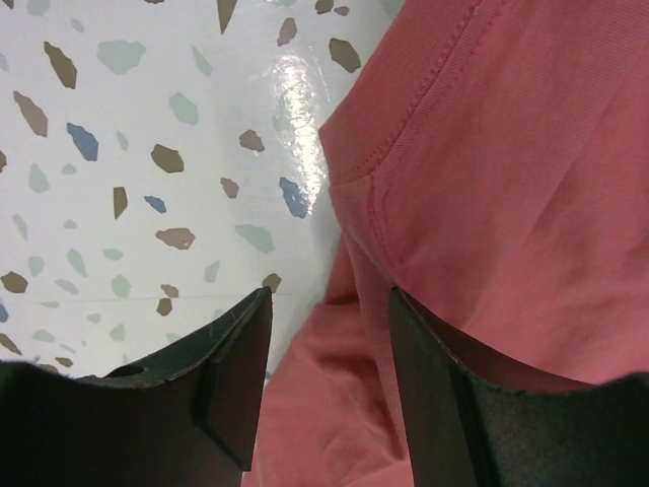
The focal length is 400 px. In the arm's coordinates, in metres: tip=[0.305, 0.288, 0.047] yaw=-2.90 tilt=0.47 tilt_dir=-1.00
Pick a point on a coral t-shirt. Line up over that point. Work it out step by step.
Coral t-shirt: pixel (485, 142)
Going straight down, the gripper lands at: (342, 257)
Offset right in the picture ≈ 0.053 m
Offset up in the picture ≈ 0.054 m
Picture right, in the arm's axes = (cos(yaw), sin(yaw)) = (cos(-2.90), sin(-2.90)) = (-0.971, -0.239)
Picture up, in the arm's axes = (-sin(yaw), cos(yaw)) = (0.239, -0.971)
Move = offset right × picture right + offset up × picture up = 0.053 × (-0.971, -0.239) + 0.054 × (0.239, -0.971) = (-0.039, -0.065) m
Target = tip + move = (0.305, 0.288) + (-0.039, -0.065) = (0.266, 0.223) m
Distance to move = √((-0.039)² + (-0.065)²) = 0.076 m
Lined up before moving (within 0.02 m)? 0.076 ≥ 0.02, so no
